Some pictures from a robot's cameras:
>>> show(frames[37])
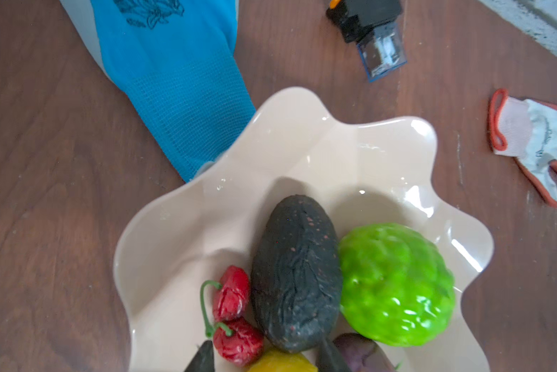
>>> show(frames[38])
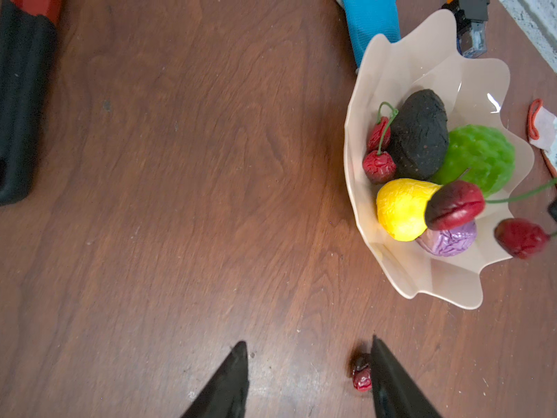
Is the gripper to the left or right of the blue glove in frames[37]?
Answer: right
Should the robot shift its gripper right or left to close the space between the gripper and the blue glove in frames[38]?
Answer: right
